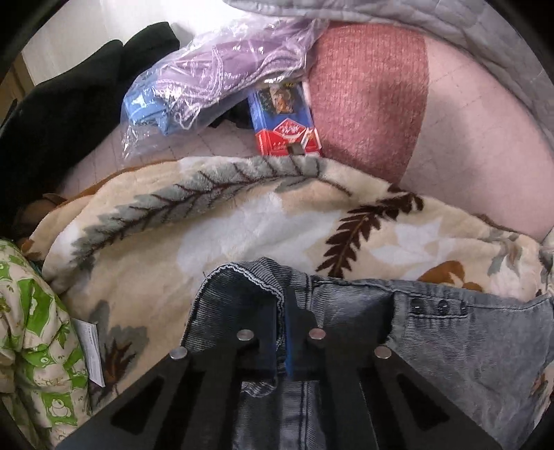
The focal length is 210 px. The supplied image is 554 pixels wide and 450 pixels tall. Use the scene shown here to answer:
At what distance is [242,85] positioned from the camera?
0.517 ft

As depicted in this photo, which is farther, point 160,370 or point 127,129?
point 127,129

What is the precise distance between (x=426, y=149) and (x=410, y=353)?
0.18 meters

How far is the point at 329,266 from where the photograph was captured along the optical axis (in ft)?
0.55

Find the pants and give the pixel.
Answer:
(467, 339)

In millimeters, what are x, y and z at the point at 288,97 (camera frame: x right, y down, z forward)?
(13, -142, 180)

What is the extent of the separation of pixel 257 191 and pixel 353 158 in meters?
0.10

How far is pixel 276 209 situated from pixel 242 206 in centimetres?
2.7

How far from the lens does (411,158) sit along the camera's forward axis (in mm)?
163

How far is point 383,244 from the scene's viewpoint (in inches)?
6.78

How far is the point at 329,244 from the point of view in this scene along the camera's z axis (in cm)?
17.4

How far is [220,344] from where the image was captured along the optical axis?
0.229 ft

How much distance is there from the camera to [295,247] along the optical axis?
17.0cm

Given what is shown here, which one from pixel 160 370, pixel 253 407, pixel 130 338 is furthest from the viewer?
pixel 130 338

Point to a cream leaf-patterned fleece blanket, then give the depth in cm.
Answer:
[214,234], 15.9 cm

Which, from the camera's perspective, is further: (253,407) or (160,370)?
(253,407)

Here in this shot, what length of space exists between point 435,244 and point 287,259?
0.504ft

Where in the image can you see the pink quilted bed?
(485, 132)

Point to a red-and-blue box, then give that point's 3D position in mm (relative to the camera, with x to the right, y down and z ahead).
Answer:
(284,117), at (8, -120, 185)

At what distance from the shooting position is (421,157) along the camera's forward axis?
15.8 centimetres

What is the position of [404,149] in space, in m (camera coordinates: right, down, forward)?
(0.120, -0.083, 0.159)
